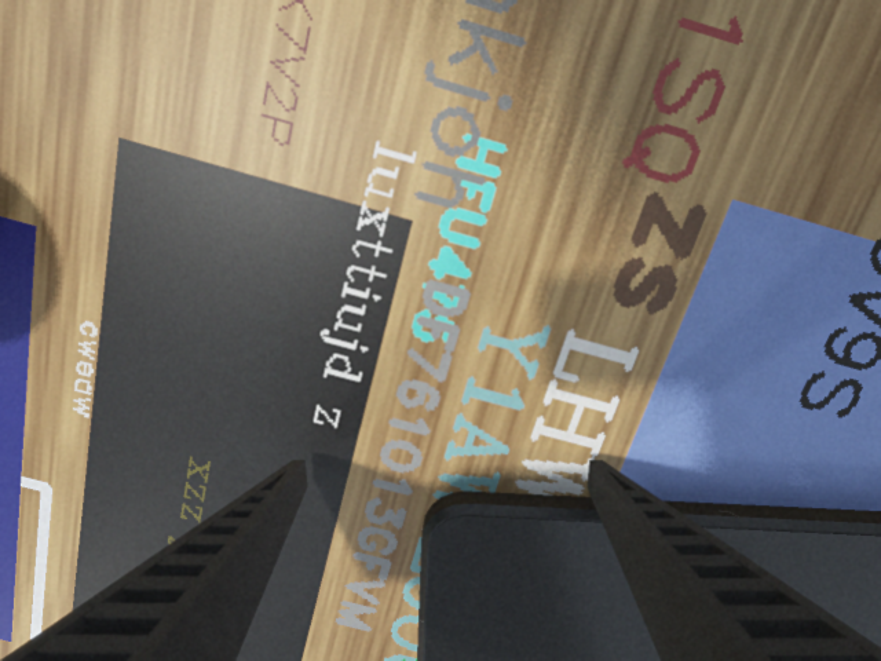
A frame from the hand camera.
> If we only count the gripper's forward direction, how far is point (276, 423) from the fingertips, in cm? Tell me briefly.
The approach depth from the fingertips to point (276, 423) is about 0.6 centimetres.
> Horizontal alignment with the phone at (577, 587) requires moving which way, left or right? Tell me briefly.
Measured against the claw, the phone at (577, 587) lies right.
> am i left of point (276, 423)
no
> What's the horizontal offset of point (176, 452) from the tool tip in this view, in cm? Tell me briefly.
The TCP must translate sideways to align with point (176, 452), by 6.5 centimetres to the left.
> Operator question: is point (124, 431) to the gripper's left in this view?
yes
